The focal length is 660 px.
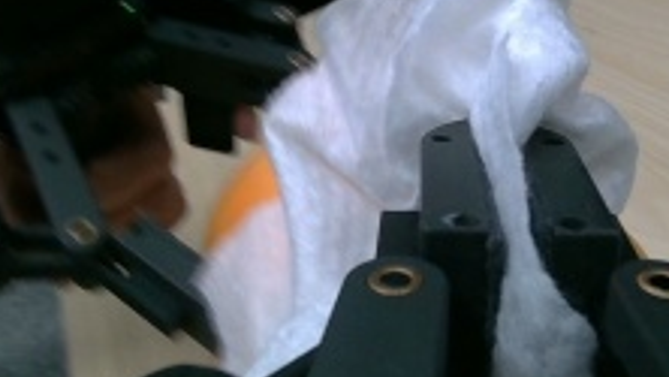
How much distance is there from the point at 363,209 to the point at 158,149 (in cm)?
12.9

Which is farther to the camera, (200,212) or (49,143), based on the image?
(200,212)

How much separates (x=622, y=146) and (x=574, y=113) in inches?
0.67

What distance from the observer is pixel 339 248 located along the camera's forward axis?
114mm

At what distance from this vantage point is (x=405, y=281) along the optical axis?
0.238ft

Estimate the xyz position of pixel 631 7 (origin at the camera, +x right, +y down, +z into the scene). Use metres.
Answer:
(0.198, -0.120, 0.408)

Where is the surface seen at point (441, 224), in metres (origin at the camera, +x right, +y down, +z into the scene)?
(0.013, 0.004, 0.076)

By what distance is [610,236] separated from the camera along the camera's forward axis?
73 mm

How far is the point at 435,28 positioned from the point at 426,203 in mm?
42

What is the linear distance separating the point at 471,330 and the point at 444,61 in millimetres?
49

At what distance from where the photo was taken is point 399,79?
0.11 metres

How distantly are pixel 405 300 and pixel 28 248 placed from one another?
0.405ft

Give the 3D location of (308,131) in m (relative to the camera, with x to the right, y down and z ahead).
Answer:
(-0.005, -0.011, 0.127)

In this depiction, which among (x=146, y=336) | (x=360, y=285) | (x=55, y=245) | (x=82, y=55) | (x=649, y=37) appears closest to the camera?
(x=360, y=285)

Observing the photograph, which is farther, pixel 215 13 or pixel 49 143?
pixel 215 13

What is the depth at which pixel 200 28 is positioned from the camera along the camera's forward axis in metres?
0.21

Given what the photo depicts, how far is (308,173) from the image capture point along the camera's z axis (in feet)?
0.40

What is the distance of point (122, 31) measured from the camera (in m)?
0.20

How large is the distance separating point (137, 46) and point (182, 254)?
0.07 m

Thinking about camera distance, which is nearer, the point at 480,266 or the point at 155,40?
the point at 480,266

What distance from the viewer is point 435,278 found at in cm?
7.1

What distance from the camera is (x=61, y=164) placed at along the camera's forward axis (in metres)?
0.17

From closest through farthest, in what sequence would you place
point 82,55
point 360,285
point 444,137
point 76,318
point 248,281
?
point 360,285, point 444,137, point 248,281, point 82,55, point 76,318
